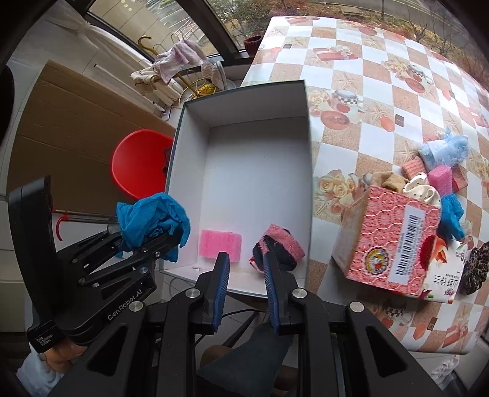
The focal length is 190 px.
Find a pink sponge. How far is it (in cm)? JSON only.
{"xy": [220, 244], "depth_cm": 30.3}
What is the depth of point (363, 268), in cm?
11.9
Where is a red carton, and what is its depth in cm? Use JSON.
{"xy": [388, 235], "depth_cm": 11.5}
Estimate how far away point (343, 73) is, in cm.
27.4
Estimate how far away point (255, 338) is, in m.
0.403
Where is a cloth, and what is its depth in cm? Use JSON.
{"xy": [152, 218], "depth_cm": 14.3}
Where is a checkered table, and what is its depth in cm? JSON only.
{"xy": [366, 91], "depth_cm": 25.6}
